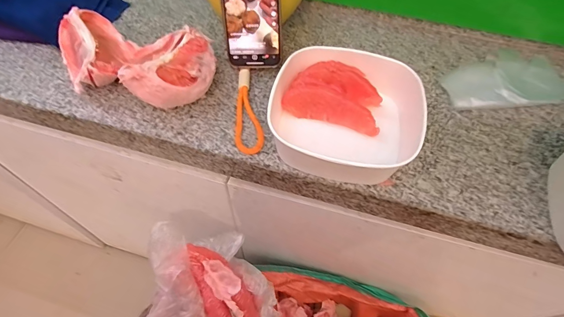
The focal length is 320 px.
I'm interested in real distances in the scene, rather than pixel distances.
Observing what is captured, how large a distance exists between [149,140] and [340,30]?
0.331 m

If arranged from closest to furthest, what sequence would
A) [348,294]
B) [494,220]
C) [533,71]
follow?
[494,220], [533,71], [348,294]

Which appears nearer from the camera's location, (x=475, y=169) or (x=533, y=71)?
(x=475, y=169)

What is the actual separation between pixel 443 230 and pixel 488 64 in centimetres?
24.9

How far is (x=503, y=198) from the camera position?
1.124 ft

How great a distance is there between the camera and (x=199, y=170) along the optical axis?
42.9 cm

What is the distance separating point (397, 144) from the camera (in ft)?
1.218

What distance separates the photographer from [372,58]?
0.388m

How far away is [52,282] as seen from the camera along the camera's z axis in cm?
105.0

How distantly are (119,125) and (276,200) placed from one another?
8.51 inches

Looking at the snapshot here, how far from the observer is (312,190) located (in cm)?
36.9

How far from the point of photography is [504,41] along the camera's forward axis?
0.489 metres

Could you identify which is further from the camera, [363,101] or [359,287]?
[359,287]

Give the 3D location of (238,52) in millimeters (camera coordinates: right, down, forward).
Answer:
(-58, -140, 417)

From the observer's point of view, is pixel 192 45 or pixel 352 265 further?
pixel 352 265

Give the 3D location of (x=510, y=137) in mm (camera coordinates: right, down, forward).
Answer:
(281, -26, 389)

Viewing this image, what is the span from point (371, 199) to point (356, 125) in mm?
85

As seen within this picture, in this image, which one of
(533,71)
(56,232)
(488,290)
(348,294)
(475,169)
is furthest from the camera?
(56,232)

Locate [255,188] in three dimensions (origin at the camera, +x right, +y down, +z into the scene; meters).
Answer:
(-0.035, 0.040, 0.419)

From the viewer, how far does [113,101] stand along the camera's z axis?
15.75 inches

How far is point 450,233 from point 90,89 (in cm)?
47.3

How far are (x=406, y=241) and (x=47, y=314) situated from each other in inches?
46.45

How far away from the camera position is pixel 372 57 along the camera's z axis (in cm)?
38.8
